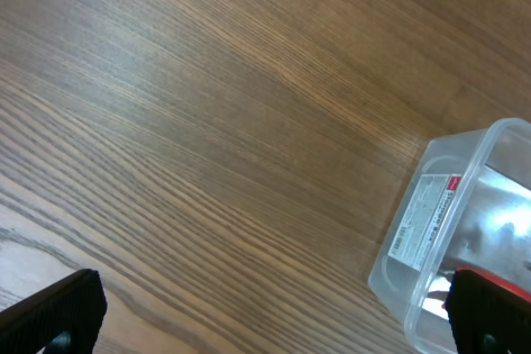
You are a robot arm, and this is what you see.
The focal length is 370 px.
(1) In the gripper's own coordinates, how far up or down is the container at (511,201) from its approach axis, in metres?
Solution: 0.13 m down.
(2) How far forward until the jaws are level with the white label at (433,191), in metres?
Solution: 0.19 m.
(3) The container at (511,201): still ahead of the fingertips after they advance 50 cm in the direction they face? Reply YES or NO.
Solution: NO.
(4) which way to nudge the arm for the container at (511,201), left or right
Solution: Right.
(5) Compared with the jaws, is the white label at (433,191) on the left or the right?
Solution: Right.
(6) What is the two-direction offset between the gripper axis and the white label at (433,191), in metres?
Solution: 0.13 m right; 0.08 m down.
